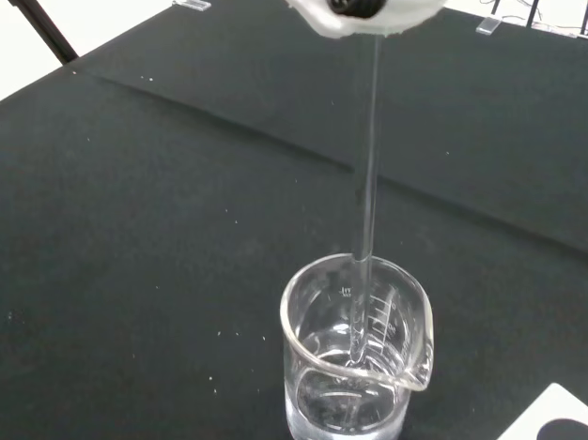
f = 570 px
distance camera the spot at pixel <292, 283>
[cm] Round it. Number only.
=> 28
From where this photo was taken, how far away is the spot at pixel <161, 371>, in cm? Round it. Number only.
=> 35
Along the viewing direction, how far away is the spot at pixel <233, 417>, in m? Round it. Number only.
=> 0.32
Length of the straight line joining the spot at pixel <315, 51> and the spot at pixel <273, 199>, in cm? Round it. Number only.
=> 24
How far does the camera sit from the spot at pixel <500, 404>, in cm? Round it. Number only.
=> 33
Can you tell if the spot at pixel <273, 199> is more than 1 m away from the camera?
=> no
